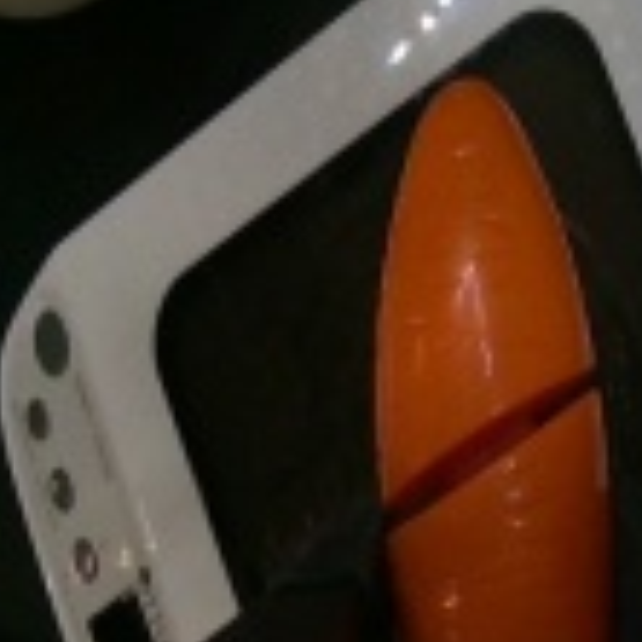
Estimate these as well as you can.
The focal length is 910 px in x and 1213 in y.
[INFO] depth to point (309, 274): 8.1 inches
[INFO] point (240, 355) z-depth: 8.3 inches
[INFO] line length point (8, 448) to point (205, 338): 2.1 inches
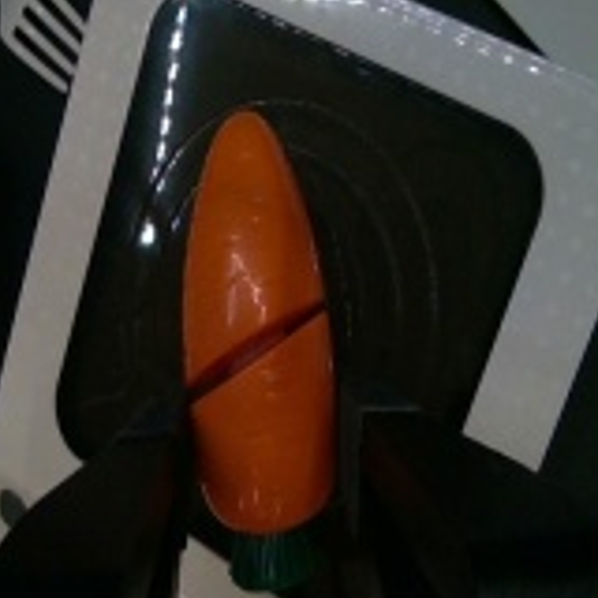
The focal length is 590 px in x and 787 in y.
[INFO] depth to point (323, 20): 6.4 inches
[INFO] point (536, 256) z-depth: 6.1 inches
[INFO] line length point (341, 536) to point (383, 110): 3.5 inches
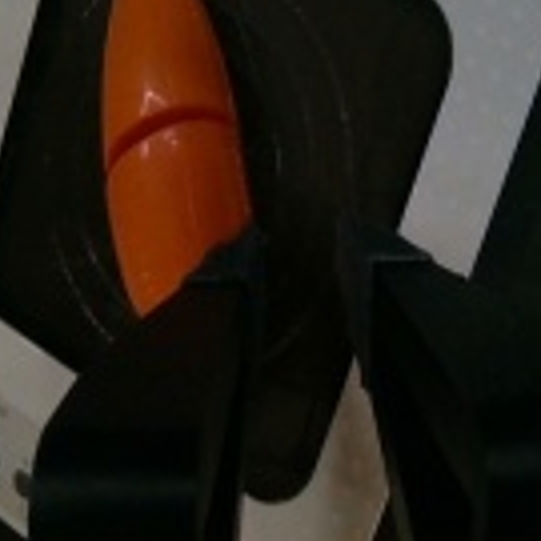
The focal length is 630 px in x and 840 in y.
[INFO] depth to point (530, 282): 7.2 inches
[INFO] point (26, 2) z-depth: 6.8 inches
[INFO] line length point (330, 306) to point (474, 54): 2.4 inches
